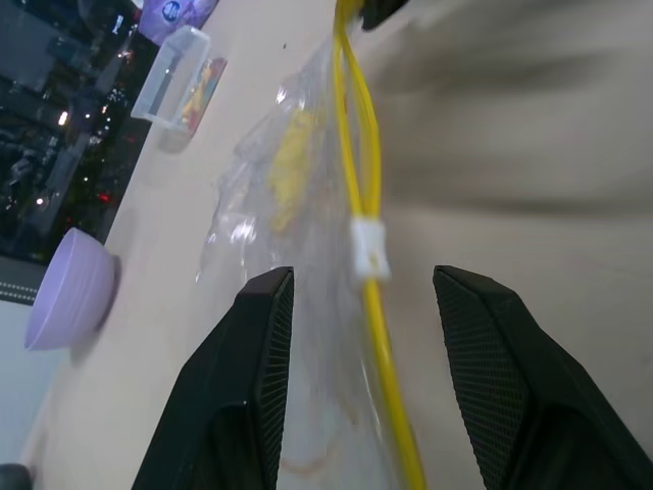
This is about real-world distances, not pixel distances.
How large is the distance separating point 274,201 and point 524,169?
0.430ft

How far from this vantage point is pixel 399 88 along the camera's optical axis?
18.3cm

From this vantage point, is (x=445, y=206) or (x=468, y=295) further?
(x=445, y=206)

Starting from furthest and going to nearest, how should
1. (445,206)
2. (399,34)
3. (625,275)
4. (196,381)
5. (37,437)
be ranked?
(37,437), (399,34), (445,206), (625,275), (196,381)

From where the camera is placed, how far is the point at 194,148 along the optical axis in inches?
16.44

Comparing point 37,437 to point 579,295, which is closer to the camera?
point 579,295

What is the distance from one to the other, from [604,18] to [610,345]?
100mm

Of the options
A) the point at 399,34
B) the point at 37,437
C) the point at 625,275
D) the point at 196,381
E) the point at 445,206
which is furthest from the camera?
the point at 37,437

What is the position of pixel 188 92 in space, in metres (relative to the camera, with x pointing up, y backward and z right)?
(0.179, -0.461, -0.160)

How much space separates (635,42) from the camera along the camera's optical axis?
4.47 inches

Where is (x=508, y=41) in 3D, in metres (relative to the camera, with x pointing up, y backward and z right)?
(0.076, -0.147, 0.067)

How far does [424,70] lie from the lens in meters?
0.176

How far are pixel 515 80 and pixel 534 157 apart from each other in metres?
0.034

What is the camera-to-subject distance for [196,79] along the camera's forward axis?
45.7 centimetres

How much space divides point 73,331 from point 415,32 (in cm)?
39.1

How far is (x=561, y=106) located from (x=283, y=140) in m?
0.150

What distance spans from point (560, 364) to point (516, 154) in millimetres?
85

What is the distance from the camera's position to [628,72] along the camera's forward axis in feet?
0.368

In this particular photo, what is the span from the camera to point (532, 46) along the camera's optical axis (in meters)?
0.139

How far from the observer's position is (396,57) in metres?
0.193

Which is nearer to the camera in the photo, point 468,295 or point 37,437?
point 468,295

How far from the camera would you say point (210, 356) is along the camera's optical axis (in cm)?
6.6

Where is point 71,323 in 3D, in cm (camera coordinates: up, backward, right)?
(-7.1, -37.8, -24.2)
